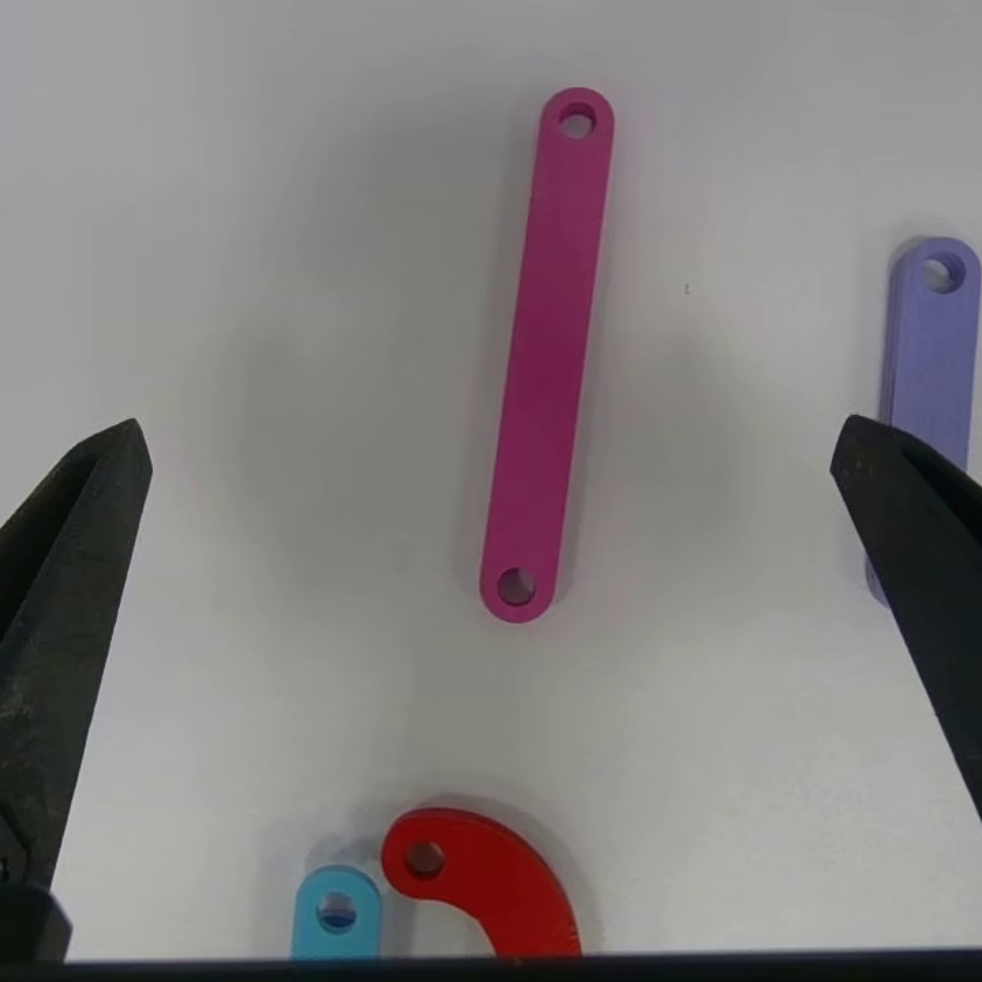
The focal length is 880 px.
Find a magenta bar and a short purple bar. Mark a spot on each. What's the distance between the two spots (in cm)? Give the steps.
Magenta bar: at (547, 353), depth ≈ 20.8 cm
Short purple bar: at (929, 341), depth ≈ 20.3 cm
Offset in the image plane ≈ 8.8 cm
Depth offset = 20.8 − 20.3 = 0.5 cm
Straight-line distance = √(offset in the image plane² + depth offset²) = √(8.8² + 0.5²) = 8.8 cm
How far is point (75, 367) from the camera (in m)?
0.23
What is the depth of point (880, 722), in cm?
20.7
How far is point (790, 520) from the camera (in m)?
0.21
